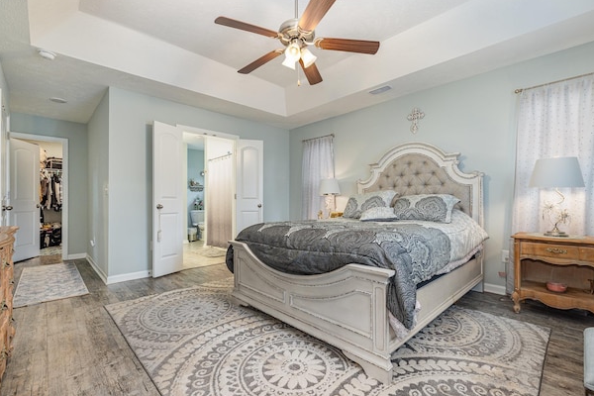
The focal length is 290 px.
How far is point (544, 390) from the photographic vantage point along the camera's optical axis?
1544 mm

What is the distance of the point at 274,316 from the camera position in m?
2.32

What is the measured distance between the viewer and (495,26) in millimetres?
2600

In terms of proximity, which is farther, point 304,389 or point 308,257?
point 308,257

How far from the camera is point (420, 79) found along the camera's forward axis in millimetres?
3382

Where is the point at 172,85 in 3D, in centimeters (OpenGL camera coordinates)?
(-153, 138, -356)

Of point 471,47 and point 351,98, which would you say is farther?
point 351,98

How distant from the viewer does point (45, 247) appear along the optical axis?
19.8ft

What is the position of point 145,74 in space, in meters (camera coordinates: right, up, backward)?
(-1.74, 1.41, -3.31)

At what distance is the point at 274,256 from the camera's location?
2.29m

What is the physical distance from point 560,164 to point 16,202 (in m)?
7.22

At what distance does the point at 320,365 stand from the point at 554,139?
2.98 m

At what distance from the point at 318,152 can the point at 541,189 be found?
3095mm

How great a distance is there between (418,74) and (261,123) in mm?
2854

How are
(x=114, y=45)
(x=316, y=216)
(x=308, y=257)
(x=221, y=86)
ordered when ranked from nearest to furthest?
(x=308, y=257) < (x=114, y=45) < (x=221, y=86) < (x=316, y=216)

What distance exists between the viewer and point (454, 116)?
3448mm

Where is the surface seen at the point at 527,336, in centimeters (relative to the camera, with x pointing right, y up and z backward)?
(172, -103, -215)

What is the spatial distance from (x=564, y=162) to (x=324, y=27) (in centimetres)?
254

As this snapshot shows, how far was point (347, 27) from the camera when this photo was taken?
9.94 feet

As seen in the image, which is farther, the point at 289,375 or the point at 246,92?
the point at 246,92

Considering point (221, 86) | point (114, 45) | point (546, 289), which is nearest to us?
point (546, 289)

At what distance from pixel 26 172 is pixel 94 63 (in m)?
3.37

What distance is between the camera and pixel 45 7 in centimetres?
245
